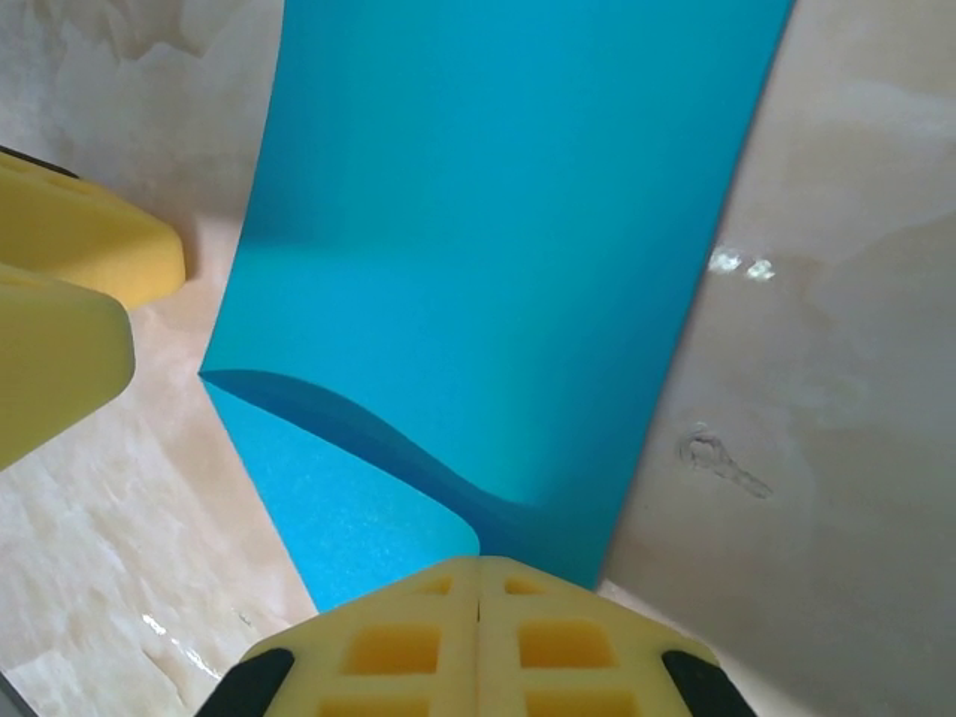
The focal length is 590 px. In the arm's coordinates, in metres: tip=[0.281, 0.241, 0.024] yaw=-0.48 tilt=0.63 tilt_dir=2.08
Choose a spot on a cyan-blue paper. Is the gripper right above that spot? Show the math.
Cyan-blue paper: pixel (493, 178)
Spot straight below the gripper: (525, 551)
Error right in the image: about -0.005 m
Error up in the image: about 0.066 m
Image right, in the arm's axes = (cos(yaw), sin(yaw)) = (cos(-0.48), sin(-0.48)) = (0.887, -0.462)
Image up, in the arm's axes = (-sin(yaw), cos(yaw)) = (0.462, 0.887)
Move = error right * image right + error up * image up = -0.005 * (0.887, -0.462) + 0.066 * (0.462, 0.887) = (0.026, 0.061) m
New position = tip + move = (0.281, 0.241) + (0.026, 0.061) = (0.307, 0.302) m
Distance to move = sqrt(0.026^2 + 0.061^2) = 0.066 m
Lined up (within 0.02 m)? 0.066 >= 0.02, so no
